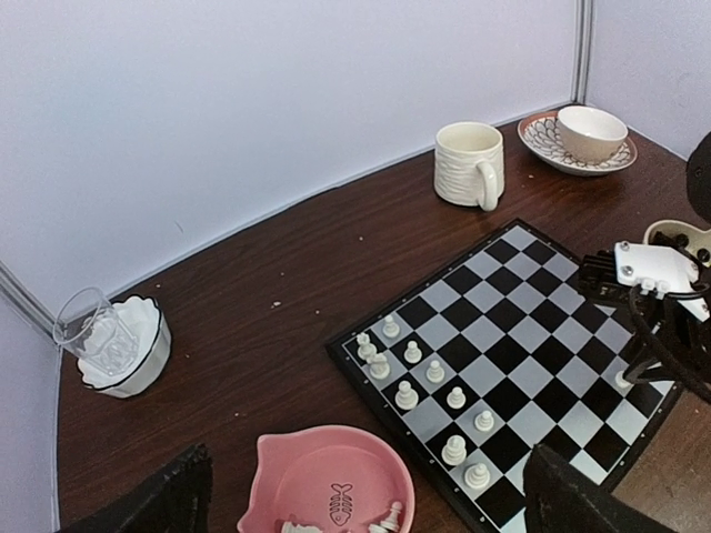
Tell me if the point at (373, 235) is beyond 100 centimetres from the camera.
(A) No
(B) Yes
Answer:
(A) No
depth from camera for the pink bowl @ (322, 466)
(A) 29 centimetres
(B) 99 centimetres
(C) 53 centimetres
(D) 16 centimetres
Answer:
(A) 29 centimetres
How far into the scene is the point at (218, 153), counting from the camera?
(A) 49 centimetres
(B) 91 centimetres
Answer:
(A) 49 centimetres
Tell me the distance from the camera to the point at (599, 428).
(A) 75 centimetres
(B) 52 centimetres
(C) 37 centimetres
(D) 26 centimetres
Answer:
(D) 26 centimetres
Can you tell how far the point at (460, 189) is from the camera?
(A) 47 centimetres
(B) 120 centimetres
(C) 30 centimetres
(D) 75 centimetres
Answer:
(A) 47 centimetres
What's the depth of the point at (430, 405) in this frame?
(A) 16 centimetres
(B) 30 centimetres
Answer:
(B) 30 centimetres
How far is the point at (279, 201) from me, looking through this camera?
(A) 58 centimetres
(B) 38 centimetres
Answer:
(A) 58 centimetres
